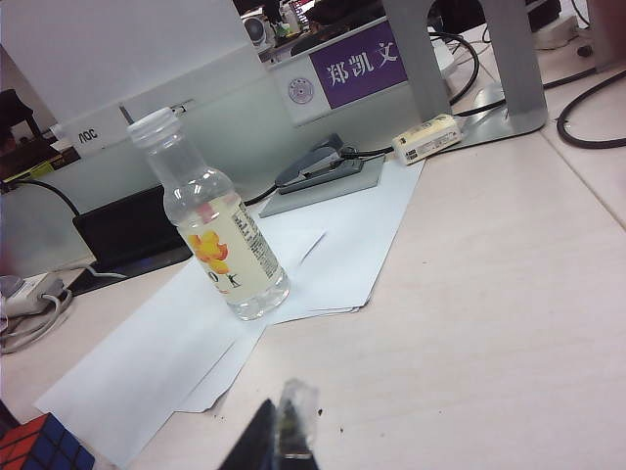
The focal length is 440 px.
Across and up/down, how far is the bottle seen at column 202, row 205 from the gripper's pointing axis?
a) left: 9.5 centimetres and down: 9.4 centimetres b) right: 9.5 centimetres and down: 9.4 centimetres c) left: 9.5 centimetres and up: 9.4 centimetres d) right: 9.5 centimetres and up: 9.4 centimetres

a)

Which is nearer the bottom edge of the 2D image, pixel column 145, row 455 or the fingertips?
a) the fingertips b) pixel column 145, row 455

b)

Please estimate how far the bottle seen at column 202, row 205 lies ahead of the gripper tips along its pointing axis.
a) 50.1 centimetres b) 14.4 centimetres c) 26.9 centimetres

c)

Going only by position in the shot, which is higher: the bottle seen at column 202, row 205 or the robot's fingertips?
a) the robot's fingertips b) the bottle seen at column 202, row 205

b)

